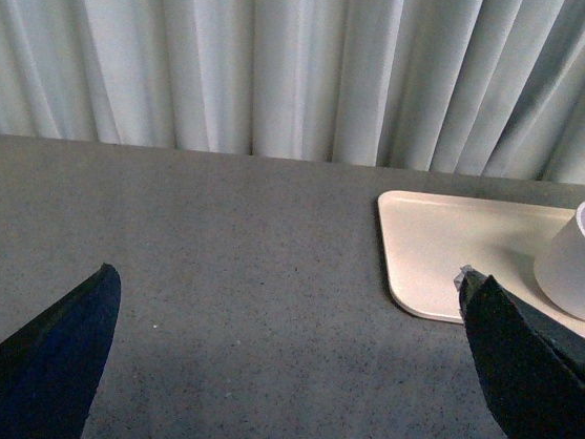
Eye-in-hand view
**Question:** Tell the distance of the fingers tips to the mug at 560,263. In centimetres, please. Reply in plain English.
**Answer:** The distance separating the mug at 560,263 from the fingertips is 41.5 centimetres.

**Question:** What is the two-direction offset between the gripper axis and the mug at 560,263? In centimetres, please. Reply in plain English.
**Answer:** To center the mug at 560,263 on the tool axis, the gripper moves 28.9 centimetres right and 18.7 centimetres down.

